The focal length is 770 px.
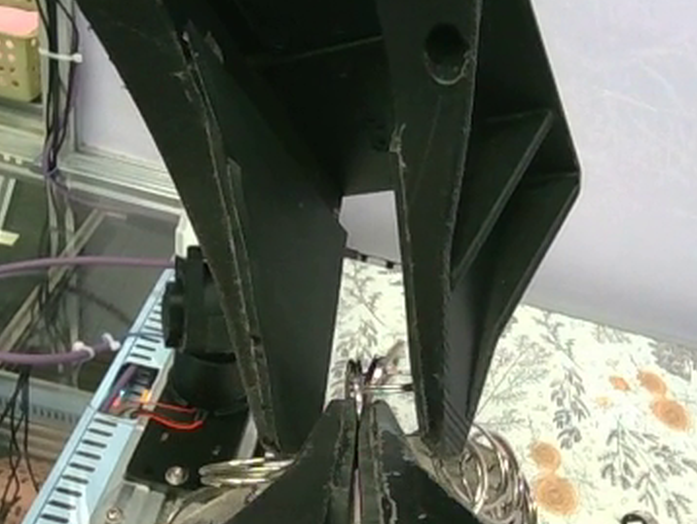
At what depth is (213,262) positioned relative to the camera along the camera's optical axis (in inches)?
6.59

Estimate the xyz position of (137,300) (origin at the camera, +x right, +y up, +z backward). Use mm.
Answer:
(-188, -35, -682)

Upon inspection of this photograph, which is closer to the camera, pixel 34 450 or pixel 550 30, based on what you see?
pixel 34 450

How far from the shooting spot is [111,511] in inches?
19.86

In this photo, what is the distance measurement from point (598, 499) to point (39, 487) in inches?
16.81

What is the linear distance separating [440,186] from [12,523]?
45.6 centimetres

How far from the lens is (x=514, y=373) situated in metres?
0.71

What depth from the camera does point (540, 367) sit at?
721 mm

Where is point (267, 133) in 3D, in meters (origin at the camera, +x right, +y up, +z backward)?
(-0.019, 0.030, -0.180)

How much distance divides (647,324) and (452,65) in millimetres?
808

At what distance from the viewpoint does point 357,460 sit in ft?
0.36

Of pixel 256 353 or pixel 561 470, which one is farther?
pixel 561 470

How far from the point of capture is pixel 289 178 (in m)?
0.19

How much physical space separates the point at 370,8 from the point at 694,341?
82.7 cm

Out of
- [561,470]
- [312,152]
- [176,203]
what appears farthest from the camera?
[176,203]

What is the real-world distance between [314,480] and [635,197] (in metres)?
0.76

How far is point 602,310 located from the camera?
34.17 inches

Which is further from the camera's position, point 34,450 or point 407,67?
point 34,450

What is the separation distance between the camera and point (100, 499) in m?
0.51

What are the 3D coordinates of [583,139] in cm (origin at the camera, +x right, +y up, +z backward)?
(23.3, 12.1, -76.0)

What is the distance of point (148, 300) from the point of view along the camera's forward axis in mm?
677

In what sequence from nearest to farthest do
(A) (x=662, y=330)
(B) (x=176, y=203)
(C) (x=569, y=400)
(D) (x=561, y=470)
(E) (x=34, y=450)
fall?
(E) (x=34, y=450) → (D) (x=561, y=470) → (C) (x=569, y=400) → (B) (x=176, y=203) → (A) (x=662, y=330)

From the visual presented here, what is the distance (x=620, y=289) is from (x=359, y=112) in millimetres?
730
